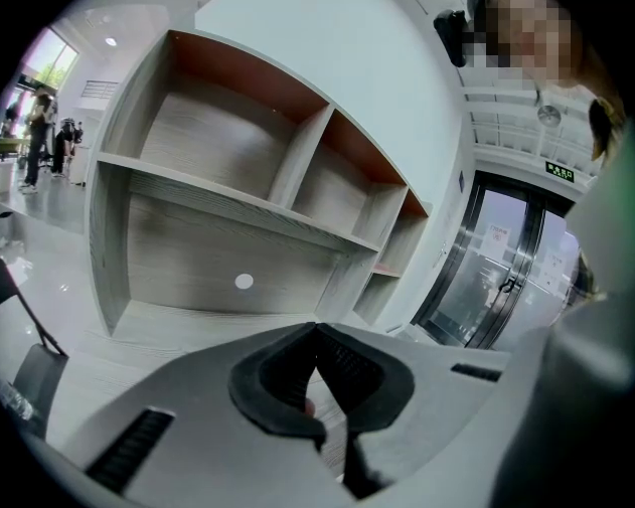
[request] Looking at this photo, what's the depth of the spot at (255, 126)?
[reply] About 255 millimetres
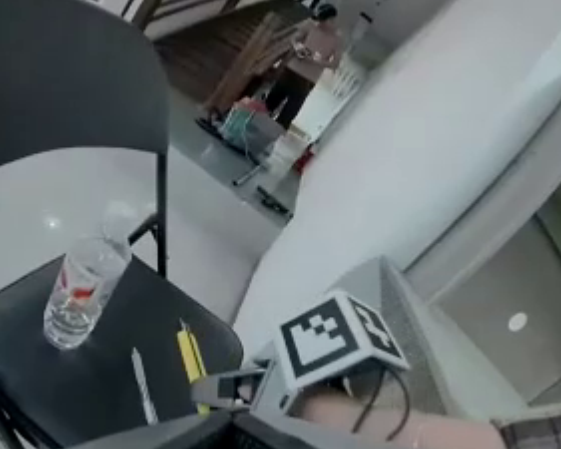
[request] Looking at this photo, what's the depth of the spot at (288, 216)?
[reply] About 1983 millimetres
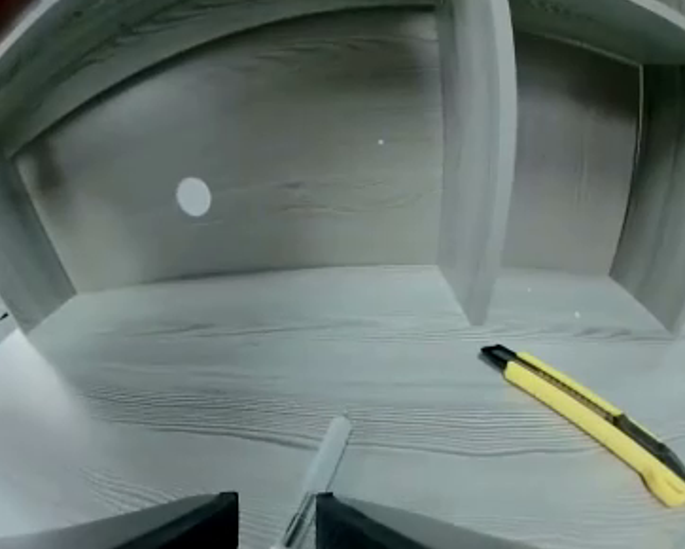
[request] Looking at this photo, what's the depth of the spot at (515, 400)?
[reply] About 167 millimetres
